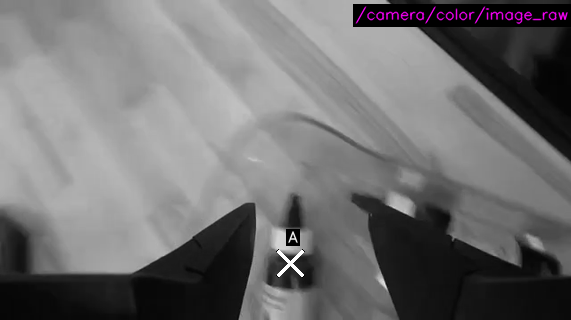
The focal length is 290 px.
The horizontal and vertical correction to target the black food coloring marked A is 0 in to the left and 3 in down.
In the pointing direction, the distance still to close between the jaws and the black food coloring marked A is 2 in.
